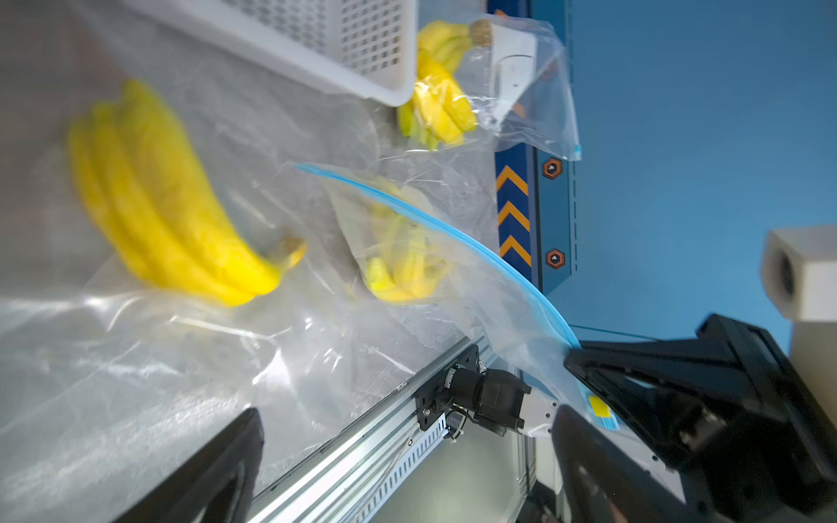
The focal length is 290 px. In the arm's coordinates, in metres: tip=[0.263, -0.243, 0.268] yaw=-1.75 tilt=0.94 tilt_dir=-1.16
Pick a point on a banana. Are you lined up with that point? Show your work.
Banana: pixel (170, 173)
Where the gripper would land if it went straight down: (199, 317)
Offset right in the picture: about -0.032 m
Offset up in the picture: about 0.101 m
Picture right, in the arm's axes = (cos(yaw), sin(yaw)) = (cos(-1.75), sin(-1.75)) = (-0.178, -0.984)
Picture up, in the arm's axes = (-sin(yaw), cos(yaw)) = (0.984, -0.178)
Move = offset right * picture right + offset up * picture up = -0.032 * (-0.178, -0.984) + 0.101 * (0.984, -0.178) = (0.105, 0.014) m
Goal = tip + move = (0.263, -0.243) + (0.105, 0.014) = (0.368, -0.229) m
Distance to move = sqrt(0.105^2 + 0.014^2) = 0.106 m
Lined up (within 0.02 m)? 0.106 >= 0.02, so no
